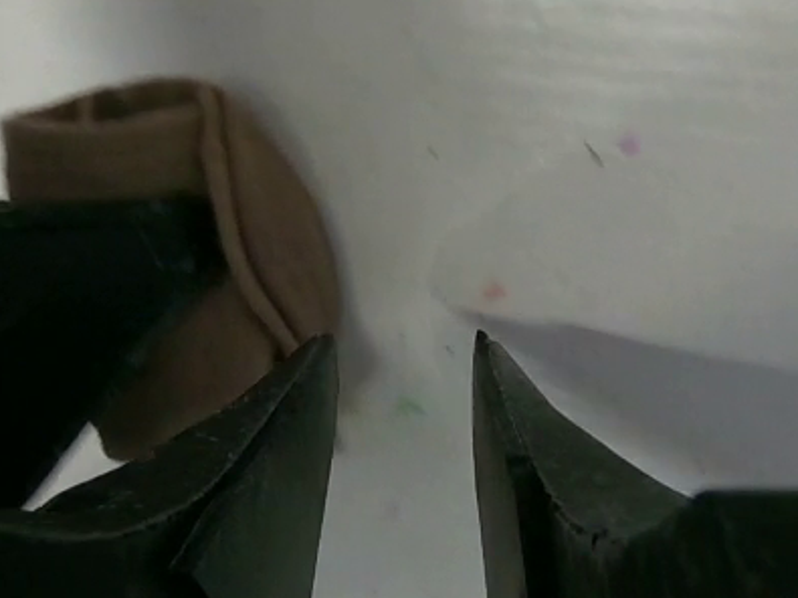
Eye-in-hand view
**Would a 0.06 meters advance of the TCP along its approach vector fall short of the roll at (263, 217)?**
No

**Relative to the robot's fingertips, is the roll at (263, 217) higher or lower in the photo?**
Higher

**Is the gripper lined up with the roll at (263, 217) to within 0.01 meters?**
No

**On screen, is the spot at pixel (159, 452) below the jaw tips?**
Yes

